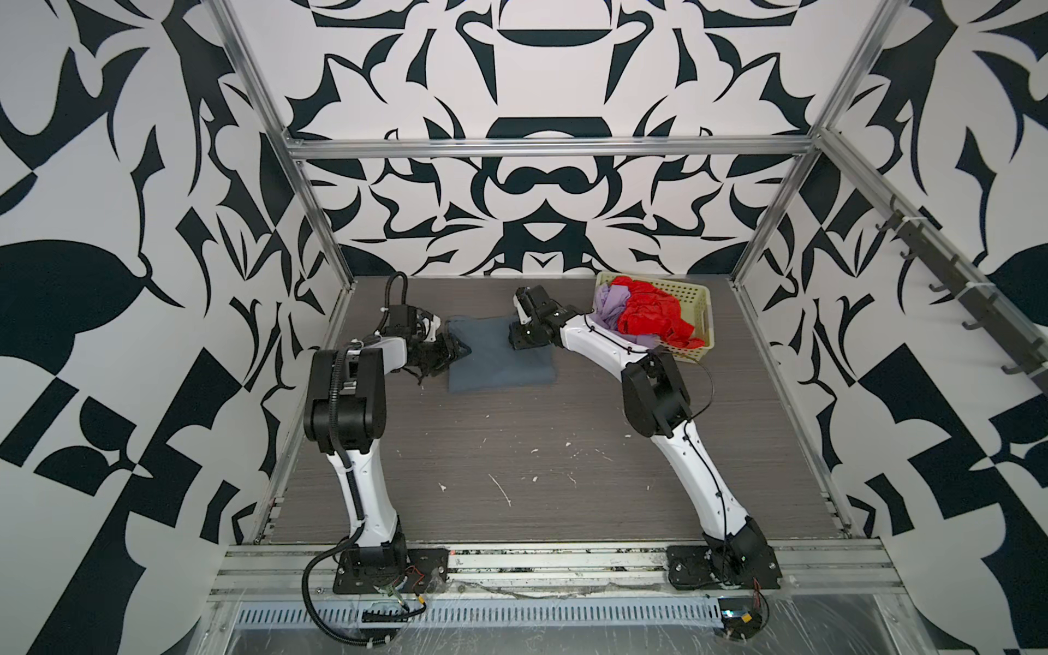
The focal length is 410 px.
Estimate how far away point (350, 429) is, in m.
0.54
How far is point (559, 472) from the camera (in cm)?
87.1
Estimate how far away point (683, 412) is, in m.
0.67
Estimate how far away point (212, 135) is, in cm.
75.4
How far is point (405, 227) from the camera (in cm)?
115.4
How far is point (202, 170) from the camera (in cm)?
72.6
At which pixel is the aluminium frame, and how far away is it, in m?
(270, 570), 0.765 m
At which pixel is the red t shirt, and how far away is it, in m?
(648, 311), 1.003 m
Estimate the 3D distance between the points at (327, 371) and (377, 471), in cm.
17.5
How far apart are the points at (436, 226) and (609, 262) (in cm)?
51.8
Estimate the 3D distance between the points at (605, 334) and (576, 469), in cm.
32.3
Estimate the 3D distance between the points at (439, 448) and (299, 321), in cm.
46.9
